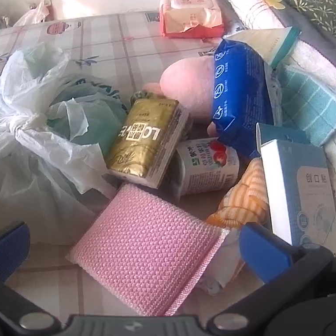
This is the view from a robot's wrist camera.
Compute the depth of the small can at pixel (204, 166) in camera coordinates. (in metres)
0.293 m
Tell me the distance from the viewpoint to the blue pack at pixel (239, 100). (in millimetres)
293 mm
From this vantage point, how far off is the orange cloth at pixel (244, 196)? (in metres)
0.275 m
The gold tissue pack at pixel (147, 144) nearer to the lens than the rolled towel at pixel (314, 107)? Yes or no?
yes
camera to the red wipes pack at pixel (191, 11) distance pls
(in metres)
0.545 m
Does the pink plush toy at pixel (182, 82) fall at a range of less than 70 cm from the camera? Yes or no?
yes
